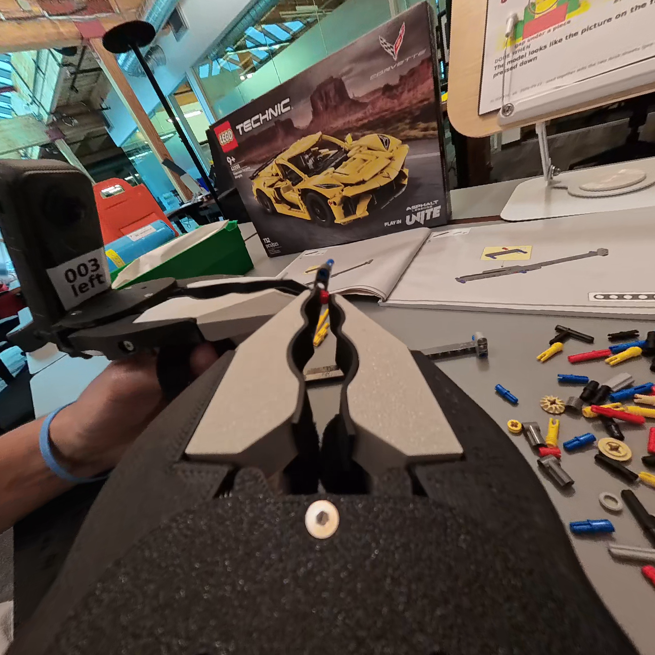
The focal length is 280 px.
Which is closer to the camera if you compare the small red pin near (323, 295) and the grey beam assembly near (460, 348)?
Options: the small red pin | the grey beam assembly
the small red pin
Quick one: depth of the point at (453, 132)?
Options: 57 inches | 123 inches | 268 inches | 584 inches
57 inches
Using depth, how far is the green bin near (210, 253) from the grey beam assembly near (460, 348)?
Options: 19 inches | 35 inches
19 inches
